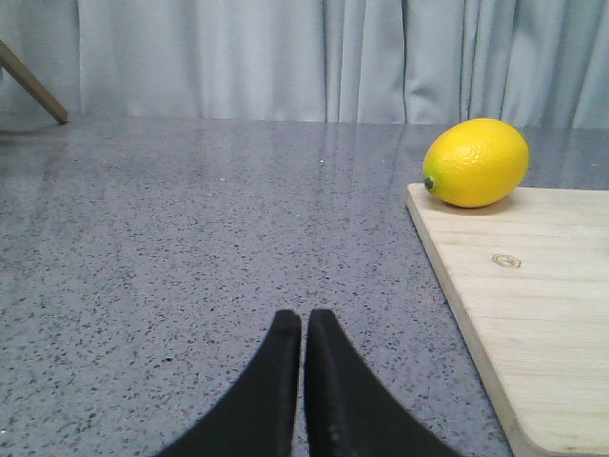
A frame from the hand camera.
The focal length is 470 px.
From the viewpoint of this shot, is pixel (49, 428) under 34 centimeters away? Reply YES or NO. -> YES.
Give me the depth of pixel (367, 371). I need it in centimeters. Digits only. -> 8.5
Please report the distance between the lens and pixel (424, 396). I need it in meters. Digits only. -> 0.219
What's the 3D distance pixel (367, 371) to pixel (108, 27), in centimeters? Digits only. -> 71.5
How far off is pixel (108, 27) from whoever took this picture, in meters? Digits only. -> 0.672
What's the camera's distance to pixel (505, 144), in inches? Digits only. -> 13.8
